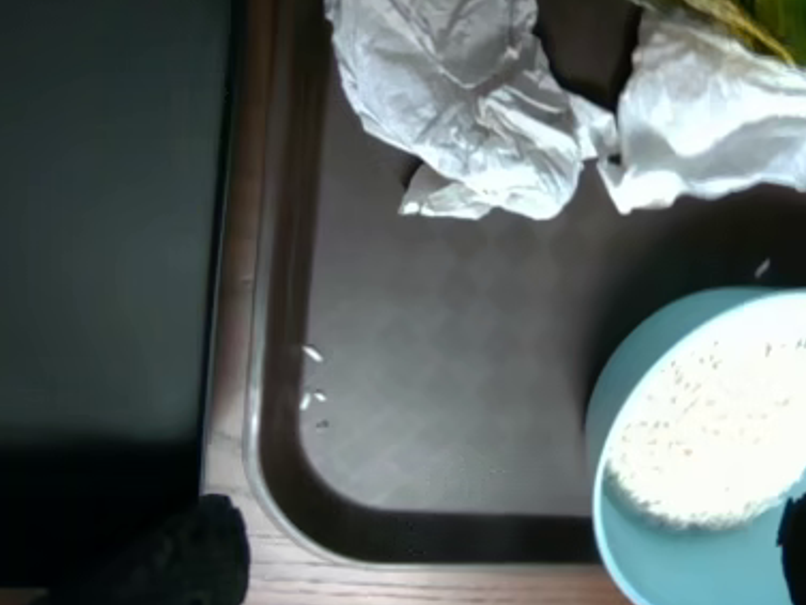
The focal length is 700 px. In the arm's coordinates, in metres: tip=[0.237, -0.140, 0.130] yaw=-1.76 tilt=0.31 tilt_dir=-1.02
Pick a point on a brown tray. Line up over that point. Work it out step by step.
Brown tray: at (465, 317)
Where the gripper would land: (409, 284)
Gap right in the image ≈ 0.018 m
Gap up in the image ≈ -0.012 m
Image right, in the arm's axes = (cos(yaw), sin(yaw)) = (cos(-1.76), sin(-1.76)) = (-0.188, -0.982)
Image up, in the arm's axes = (-sin(yaw), cos(yaw)) = (0.982, -0.188)
Move = gap right × image right + gap up × image up = 0.018 × (-0.188, -0.982) + (-0.012) × (0.982, -0.188) = (-0.015, -0.015) m
Target = tip + move = (0.237, -0.140) + (-0.015, -0.015) = (0.222, -0.155) m
Distance to move = √((-0.015)² + (-0.015)²) = 0.021 m
Lined up already (within 0.02 m)? 0.021 ≥ 0.02, so no
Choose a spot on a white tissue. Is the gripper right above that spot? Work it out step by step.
White tissue: at (454, 92)
Where the gripper would land: (409, 284)
Gap right in the image ≈ 0.010 m
Gap up in the image ≈ 0.060 m
Image right, in the arm's axes = (cos(yaw), sin(yaw)) = (cos(-1.76), sin(-1.76)) = (-0.188, -0.982)
Image up, in the arm's axes = (-sin(yaw), cos(yaw)) = (0.982, -0.188)
Move = gap right × image right + gap up × image up = 0.010 × (-0.188, -0.982) + 0.060 × (0.982, -0.188) = (0.057, -0.021) m
Target = tip + move = (0.237, -0.140) + (0.057, -0.021) = (0.294, -0.161) m
Distance to move = √(0.057² + (-0.021)²) = 0.061 m
Lined up (within 0.02 m)? 0.061 ≥ 0.02, so no
